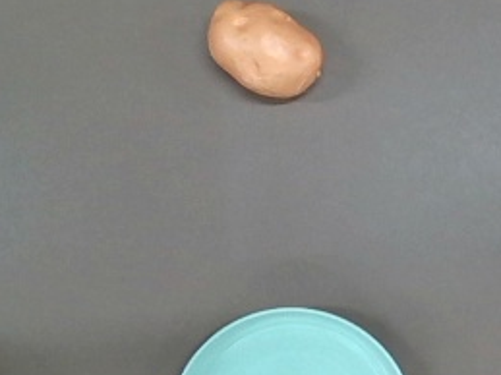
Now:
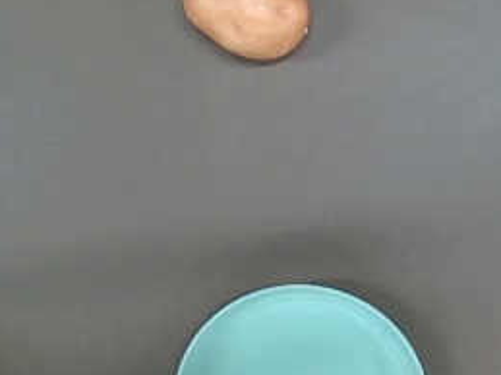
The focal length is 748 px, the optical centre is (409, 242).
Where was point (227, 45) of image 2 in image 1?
[246, 82]
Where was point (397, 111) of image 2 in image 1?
[398, 151]
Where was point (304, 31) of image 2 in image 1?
[317, 74]
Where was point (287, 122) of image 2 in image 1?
[295, 157]
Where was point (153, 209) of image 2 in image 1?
[164, 232]
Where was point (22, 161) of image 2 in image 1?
[43, 180]
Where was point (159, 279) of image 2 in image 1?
[164, 298]
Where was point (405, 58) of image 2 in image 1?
[407, 104]
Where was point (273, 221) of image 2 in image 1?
[277, 248]
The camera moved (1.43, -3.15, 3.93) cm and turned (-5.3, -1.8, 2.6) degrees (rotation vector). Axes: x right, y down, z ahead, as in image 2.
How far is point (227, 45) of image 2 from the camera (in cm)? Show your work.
Match in image 1: (246, 82)
Lens distortion: small
Without the rotation = (246, 82) rotated by (5.3, 1.8, -2.6) degrees = (258, 17)
Shift in x = 258 - 227 = 31 px
Pixels from centre = 258 - 409 = -151 px
Depth = (focal length · move right - pixels from centre · move ahead) / shift = (748 · 1.43 - (-151) · 3.93) / 31 = (1069.64 - (-593.43)) / 31 = 1663.07 / 31 = 53.6 cm
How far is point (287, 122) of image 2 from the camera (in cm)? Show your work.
Match in image 1: (295, 157)
Lens distortion: small
Without the rotation = (295, 157) rotated by (5.3, 1.8, -2.6) degrees = (312, 91)
Shift in y = 91 - 122 = -31 px
Pixels from centre = 91 - 242 = -151 px
Depth = (focal length · move down - pixels from centre · move ahead) / shift = (748 · (-3.15) - (-151) · 3.93) / (-31) = (-2356.2 - (-593.43)) / (-31) = -1762.77 / (-31) = 56.9 cm
